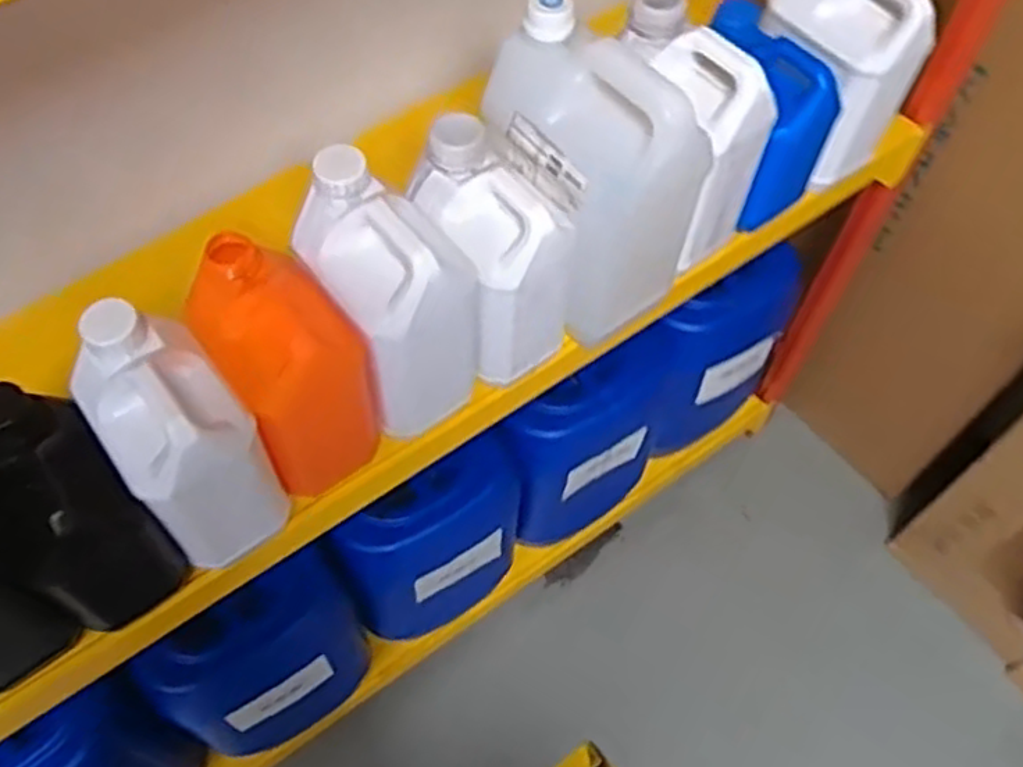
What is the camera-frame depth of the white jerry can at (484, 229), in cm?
80.9
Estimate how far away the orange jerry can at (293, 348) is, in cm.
76.5
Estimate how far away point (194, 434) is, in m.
0.677
